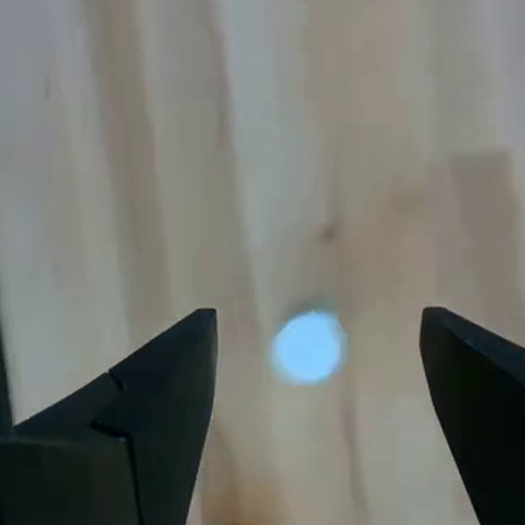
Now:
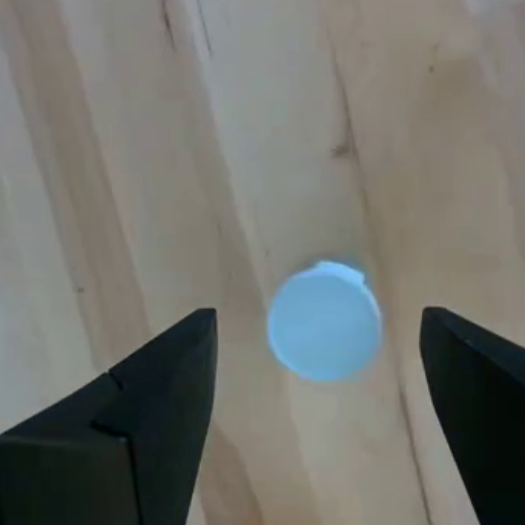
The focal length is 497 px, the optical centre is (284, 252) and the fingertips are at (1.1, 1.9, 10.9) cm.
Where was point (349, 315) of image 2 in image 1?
[324, 343]
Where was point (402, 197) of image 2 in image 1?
[366, 271]
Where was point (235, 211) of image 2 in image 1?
[251, 264]
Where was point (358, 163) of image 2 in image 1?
[339, 245]
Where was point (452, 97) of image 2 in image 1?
[407, 214]
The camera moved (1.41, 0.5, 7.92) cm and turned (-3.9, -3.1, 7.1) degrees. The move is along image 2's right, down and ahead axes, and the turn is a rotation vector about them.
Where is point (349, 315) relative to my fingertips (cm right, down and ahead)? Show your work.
In image 1: (324, 343)
Lens distortion: small
Without the rotation = (324, 343) rotated by (3.9, 3.1, -7.1) degrees = (359, 302)
Disparity in y = 302 - 315 = -13 px
Pixels from centre = 302 - 252 = 50 px
Depth = (focal length * move down - pixels from centre * move ahead) / disparity = (497 * 0.5 - 50 * 7.92) / (-13) = (248.5 - 396) / (-13) = -147.5 / (-13) = 11.3 cm
Right of the camera = (x - centre x) * depth / focal length = (349 - 284) * 11.3 / 497 = 1.5 cm
Down from the camera = (y - centre y) * depth / focal length = (315 - 252) * 11.3 / 497 = 1.4 cm
Offset = (right, down, depth) - fingertips = (1.5, 1.4, 11.3) - (1.1, 1.9, 10.9) = (0.4, -0.5, 0.4) cm
Between the fingers? maybe
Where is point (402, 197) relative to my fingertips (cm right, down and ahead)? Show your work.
In image 1: (366, 271)
Lens distortion: small
Without the rotation = (366, 271) rotated by (3.9, 3.1, -7.1) degrees = (394, 225)
Disparity in y = 225 - 197 = 28 px
Pixels from centre = 225 - 252 = -27 px
Depth = (focal length * move down - pixels from centre * move ahead) / disparity = (497 * 0.5 - (-27) * 7.92) / 28 = (248.5 - (-213.84)) / 28 = 462.34 / 28 = 16.5 cm
Right of the camera = (x - centre x) * depth / focal length = (402 - 284) * 16.5 / 497 = 3.9 cm
Down from the camera = (y - centre y) * depth / focal length = (197 - 252) * 16.5 / 497 = -1.8 cm
Offset = (right, down, depth) - fingertips = (3.9, -1.8, 16.5) - (1.1, 1.9, 10.9) = (2.8, -3.7, 5.6) cm
Between the fingers? no
